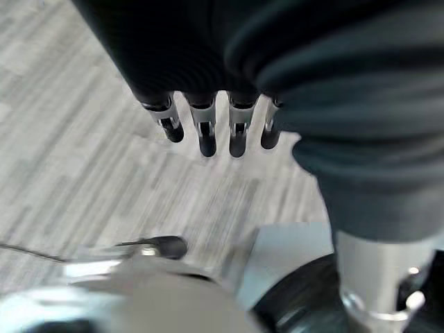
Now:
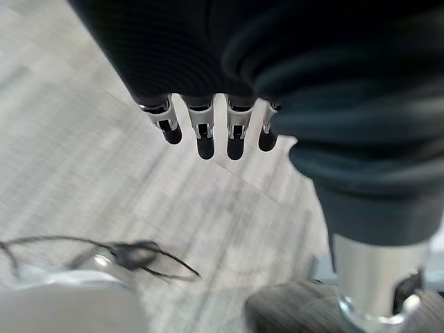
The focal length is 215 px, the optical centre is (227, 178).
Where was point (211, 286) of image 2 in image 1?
hidden
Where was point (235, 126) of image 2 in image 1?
on the gripper
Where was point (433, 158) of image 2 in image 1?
on the gripper
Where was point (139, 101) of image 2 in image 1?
on the gripper
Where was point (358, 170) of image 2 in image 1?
on the gripper
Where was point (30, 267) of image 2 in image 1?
out of view
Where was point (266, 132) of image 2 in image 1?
on the gripper
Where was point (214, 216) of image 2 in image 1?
[141, 193]
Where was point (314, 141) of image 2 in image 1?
on the gripper
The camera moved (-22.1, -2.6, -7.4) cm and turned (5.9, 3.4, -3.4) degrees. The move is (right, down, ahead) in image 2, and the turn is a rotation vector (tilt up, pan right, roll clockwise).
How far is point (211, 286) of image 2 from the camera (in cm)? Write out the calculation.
Match in image 1: hidden, so can't triangulate
Depth by eye ~ 56.5 cm
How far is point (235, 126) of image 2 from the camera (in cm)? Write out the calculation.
Match in image 1: it moves with the camera, so can't triangulate
Depth by eye ~ 14.8 cm
